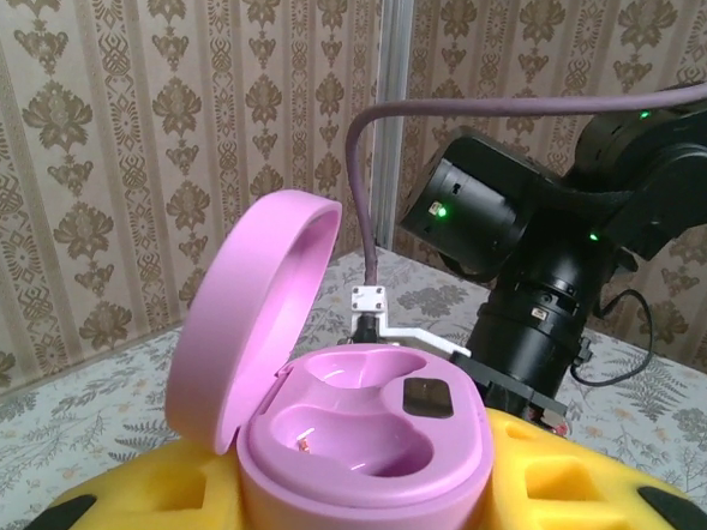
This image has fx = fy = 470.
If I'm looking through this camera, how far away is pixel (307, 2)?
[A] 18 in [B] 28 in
B
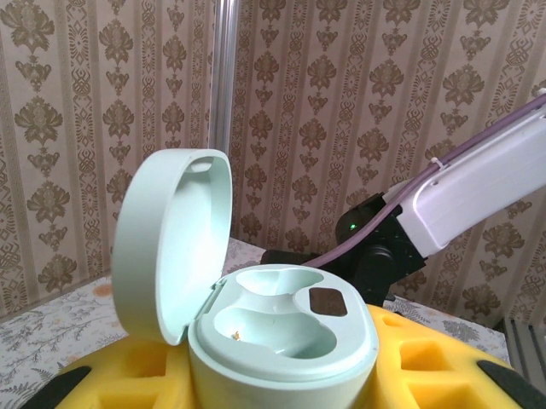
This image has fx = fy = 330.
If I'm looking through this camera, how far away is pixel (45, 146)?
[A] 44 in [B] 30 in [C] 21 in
C
